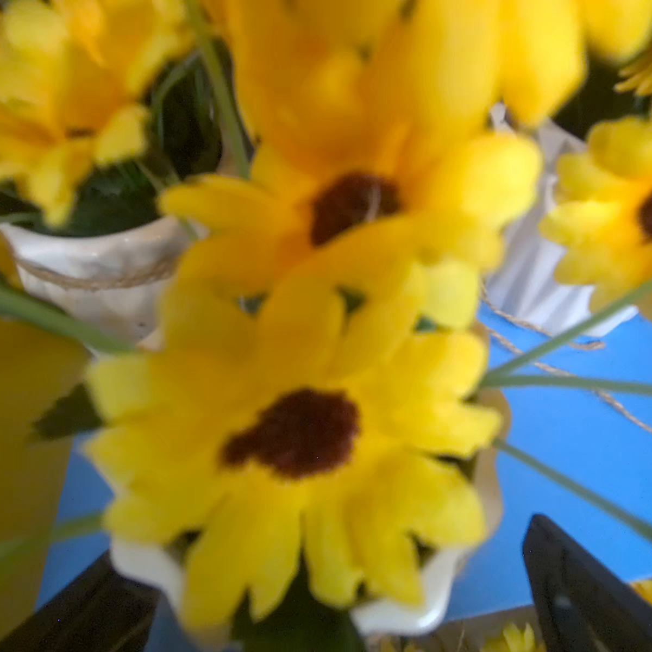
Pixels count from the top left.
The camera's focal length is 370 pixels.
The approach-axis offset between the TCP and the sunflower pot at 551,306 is 3.6 inches.
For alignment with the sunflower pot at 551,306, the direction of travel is right.
